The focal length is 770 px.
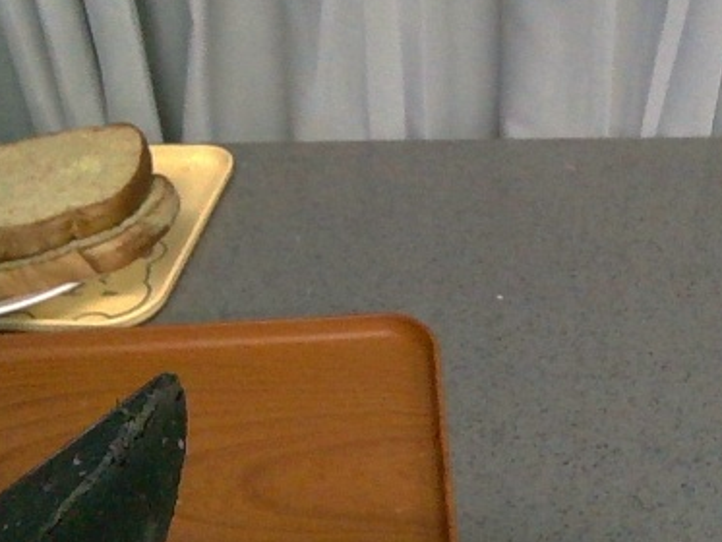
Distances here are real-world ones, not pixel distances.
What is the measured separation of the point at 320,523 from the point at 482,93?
418mm

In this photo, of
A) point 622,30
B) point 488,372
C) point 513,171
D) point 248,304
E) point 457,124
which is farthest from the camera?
point 457,124

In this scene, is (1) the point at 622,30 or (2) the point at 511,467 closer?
(2) the point at 511,467

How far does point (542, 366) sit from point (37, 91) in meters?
0.50

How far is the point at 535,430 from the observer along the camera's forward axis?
0.41m

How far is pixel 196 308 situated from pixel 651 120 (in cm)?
40.4

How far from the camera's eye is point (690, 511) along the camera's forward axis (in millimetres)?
360

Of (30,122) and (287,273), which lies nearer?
(287,273)

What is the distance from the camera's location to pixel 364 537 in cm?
36.5

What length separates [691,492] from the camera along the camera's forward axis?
1.208ft

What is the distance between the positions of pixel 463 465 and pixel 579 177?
31.4 centimetres

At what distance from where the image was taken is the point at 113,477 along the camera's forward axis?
0.08 metres

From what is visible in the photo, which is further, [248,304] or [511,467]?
[248,304]

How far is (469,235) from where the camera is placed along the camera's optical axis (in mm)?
561

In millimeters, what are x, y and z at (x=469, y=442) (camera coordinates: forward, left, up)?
(405, -57, -89)

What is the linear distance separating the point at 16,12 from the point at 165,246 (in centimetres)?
25.0

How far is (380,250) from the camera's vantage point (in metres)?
0.55

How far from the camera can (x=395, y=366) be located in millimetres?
454

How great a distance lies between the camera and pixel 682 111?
62.8cm

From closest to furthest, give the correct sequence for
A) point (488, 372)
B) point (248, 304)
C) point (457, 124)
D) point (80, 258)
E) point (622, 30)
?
point (488, 372), point (80, 258), point (248, 304), point (622, 30), point (457, 124)

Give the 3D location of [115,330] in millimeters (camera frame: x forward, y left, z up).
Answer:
(497, 151, -36)

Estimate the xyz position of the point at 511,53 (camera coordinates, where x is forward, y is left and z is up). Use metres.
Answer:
(0.618, -0.124, 0.180)

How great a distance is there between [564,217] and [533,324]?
0.424 ft
